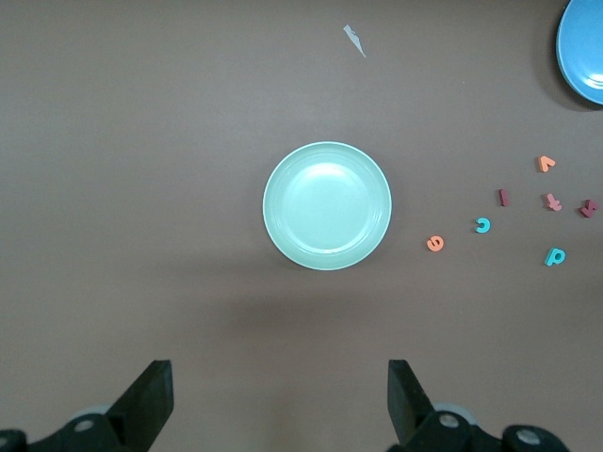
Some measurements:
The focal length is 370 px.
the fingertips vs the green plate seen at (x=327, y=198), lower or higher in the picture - Lower.
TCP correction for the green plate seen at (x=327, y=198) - 5 centimeters to the right, 8 centimeters up.
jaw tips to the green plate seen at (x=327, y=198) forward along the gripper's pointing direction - 42 centimeters.
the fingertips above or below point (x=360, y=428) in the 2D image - Above.
